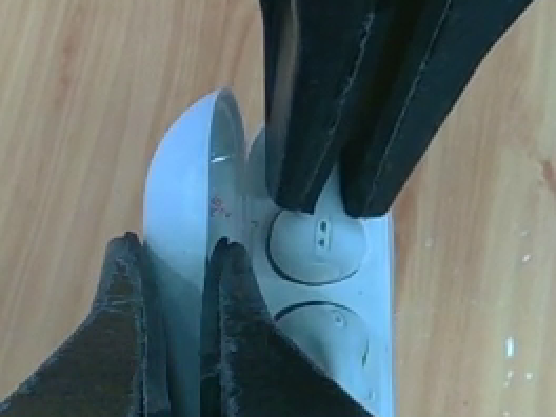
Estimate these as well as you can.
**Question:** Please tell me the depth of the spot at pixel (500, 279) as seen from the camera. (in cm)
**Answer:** The spot at pixel (500, 279) sits about 39.9 centimetres away.

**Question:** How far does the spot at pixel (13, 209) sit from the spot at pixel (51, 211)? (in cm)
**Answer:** It comes to 2.0 centimetres.

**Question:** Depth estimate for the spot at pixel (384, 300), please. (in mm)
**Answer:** That's 151 millimetres.

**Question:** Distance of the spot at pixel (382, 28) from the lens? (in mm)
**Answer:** It's roughly 111 millimetres from the lens.

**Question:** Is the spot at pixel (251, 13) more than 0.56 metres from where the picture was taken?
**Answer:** No

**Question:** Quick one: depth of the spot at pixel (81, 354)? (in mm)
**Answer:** It's about 94 millimetres away.

